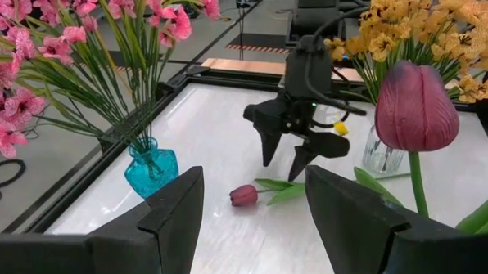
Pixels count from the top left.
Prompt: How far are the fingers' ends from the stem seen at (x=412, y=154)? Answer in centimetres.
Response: 9.2 cm away.

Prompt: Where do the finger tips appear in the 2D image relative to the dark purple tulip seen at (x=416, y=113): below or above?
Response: The finger tips appear below the dark purple tulip seen at (x=416, y=113) in the 2D image.

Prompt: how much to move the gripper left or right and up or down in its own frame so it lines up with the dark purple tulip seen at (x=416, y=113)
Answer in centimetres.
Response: It's 8.0 cm to the right and 2.2 cm up.

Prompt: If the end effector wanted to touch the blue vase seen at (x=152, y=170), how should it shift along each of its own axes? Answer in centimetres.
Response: Measured from the fingertips in the gripper frame, the blue vase seen at (x=152, y=170) lies 13.5 cm to the left, 14.8 cm down and 29.2 cm forward.

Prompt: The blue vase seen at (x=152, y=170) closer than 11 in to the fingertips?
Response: no

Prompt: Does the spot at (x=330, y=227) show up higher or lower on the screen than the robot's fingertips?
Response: In the frame, the spot at (x=330, y=227) appears lower than the robot's fingertips.

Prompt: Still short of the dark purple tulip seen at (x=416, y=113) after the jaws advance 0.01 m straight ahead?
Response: yes

